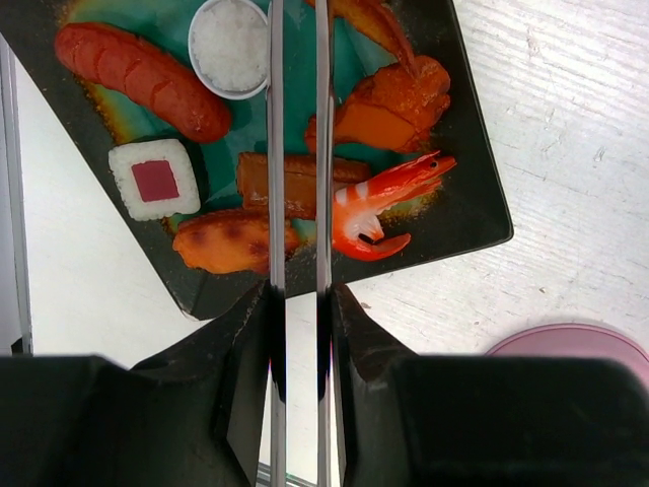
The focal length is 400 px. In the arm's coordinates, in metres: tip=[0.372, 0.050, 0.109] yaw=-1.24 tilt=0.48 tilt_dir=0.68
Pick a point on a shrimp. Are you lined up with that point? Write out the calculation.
Shrimp: pixel (361, 202)
Spot straight below the gripper: (338, 206)
Error right in the picture ≈ 0.016 m
Error up in the picture ≈ 0.017 m
Picture right, in the arm's axes = (cos(yaw), sin(yaw)) = (cos(-1.24), sin(-1.24)) = (0.325, -0.946)
Picture up, in the arm's axes = (-sin(yaw), cos(yaw)) = (0.946, 0.325)
Move = error right · picture right + error up · picture up = 0.016 · (0.325, -0.946) + 0.017 · (0.946, 0.325) = (0.021, -0.010) m
Goal = tip + move = (0.372, 0.050) + (0.021, -0.010) = (0.393, 0.040) m
Length of the move = √(0.021² + (-0.010)²) = 0.023 m
Lined up (within 0.02 m)? 0.023 ≥ 0.02, so no
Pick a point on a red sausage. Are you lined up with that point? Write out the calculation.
Red sausage: pixel (104, 55)
Spot straight below the gripper: (338, 206)
Error right in the picture ≈ -0.105 m
Error up in the picture ≈ 0.082 m
Picture right, in the arm's axes = (cos(yaw), sin(yaw)) = (cos(-1.24), sin(-1.24)) = (0.325, -0.946)
Picture up, in the arm's axes = (-sin(yaw), cos(yaw)) = (0.946, 0.325)
Move = error right · picture right + error up · picture up = -0.105 · (0.325, -0.946) + 0.082 · (0.946, 0.325) = (0.043, 0.126) m
Goal = tip + move = (0.372, 0.050) + (0.043, 0.126) = (0.415, 0.176) m
Length of the move = √(0.043² + 0.126²) = 0.133 m
Lined up (within 0.02 m)? 0.133 ≥ 0.02, so no
